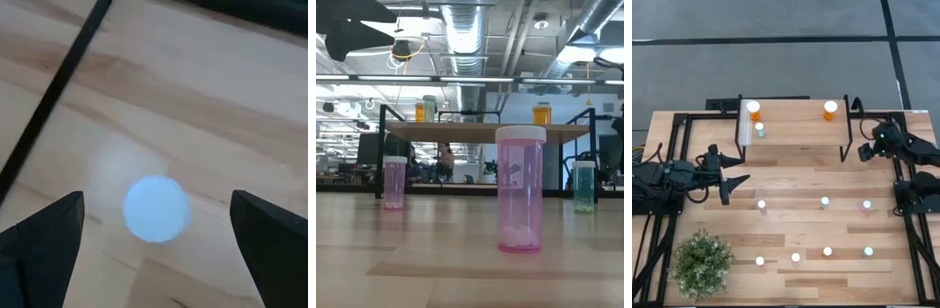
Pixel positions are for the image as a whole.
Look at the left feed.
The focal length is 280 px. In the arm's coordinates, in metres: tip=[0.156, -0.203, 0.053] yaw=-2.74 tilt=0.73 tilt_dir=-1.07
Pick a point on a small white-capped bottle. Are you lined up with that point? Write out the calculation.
Small white-capped bottle: pixel (155, 208)
Where the gripper would land if lowered vertically: (157, 203)
Offset right in the image ≈ 0.000 m
Offset up in the image ≈ -0.002 m
Image right, in the arm's axes = (cos(yaw), sin(yaw)) = (cos(-2.74), sin(-2.74)) = (-0.920, -0.391)
Image up, in the arm's axes = (-sin(yaw), cos(yaw)) = (0.391, -0.920)
Move = offset right * image right + offset up * image up = 0.000 * (-0.920, -0.391) + (-0.002) * (0.391, -0.920) = (-0.001, 0.002) m
Target = tip + move = (0.156, -0.203) + (-0.001, 0.002) = (0.155, -0.201) m
Length of the move = sqrt((-0.001)^2 + 0.002^2) = 0.002 m
Lined up (within 0.02 m)? 0.002 < 0.02, so yes
